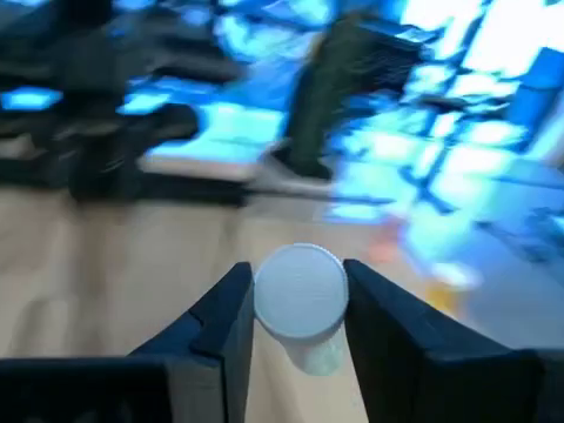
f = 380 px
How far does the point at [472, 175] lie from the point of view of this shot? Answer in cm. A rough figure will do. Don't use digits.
three hundred ninety-nine centimetres
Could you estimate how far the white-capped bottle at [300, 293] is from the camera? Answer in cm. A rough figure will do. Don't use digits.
ten centimetres
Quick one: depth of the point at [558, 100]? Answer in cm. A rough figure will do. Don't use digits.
three hundred eighty-five centimetres
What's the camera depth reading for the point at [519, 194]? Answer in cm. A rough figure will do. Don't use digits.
three hundred eighty-nine centimetres
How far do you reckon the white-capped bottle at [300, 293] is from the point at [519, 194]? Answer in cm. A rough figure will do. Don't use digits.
four hundred forty-six centimetres
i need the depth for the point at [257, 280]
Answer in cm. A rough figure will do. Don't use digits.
ten centimetres
